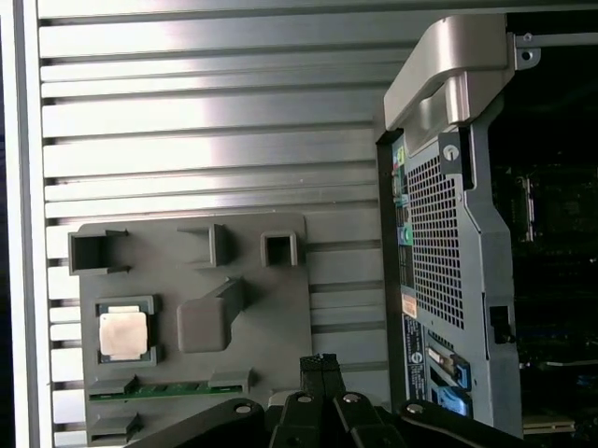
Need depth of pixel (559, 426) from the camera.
332 millimetres

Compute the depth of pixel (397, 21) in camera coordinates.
371 millimetres

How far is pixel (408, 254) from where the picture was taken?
319 millimetres

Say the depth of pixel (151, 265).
355 millimetres

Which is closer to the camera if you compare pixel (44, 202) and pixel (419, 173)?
pixel (419, 173)

